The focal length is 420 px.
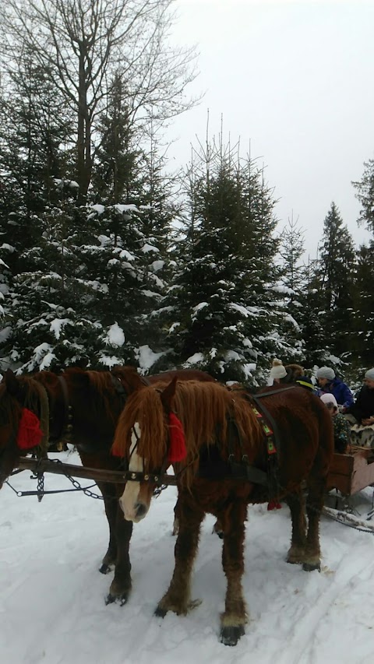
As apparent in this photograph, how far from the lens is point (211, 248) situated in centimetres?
930

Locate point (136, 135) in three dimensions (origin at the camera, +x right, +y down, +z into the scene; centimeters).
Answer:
(-162, -635, 1347)

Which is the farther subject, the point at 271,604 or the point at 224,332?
the point at 224,332

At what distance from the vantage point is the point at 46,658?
2.82 meters

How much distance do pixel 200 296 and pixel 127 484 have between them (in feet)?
22.5

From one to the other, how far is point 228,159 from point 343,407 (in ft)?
28.6

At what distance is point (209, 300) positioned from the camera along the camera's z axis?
8.84 meters

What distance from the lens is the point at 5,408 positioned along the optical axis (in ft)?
9.95

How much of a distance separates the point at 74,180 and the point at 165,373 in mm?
7432

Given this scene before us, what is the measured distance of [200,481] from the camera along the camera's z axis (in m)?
2.94

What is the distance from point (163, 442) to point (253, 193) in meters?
14.1

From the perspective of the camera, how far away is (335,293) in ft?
77.9

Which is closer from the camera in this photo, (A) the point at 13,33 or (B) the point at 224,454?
(B) the point at 224,454

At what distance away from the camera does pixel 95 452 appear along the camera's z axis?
3588 mm

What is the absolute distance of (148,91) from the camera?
45.8 feet

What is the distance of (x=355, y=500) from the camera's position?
18.1 feet

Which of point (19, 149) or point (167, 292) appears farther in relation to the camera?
point (19, 149)

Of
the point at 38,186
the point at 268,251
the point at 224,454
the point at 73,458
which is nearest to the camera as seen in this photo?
the point at 224,454

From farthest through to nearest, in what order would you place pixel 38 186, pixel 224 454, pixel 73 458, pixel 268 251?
1. pixel 268 251
2. pixel 38 186
3. pixel 73 458
4. pixel 224 454

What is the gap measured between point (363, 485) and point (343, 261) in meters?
22.9

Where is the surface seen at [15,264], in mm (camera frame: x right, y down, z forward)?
(-4326, -1707, 10523)

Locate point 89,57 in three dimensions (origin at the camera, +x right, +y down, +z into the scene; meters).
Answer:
(-3.11, -8.80, 13.41)

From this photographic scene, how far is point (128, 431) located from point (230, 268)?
6.92 metres
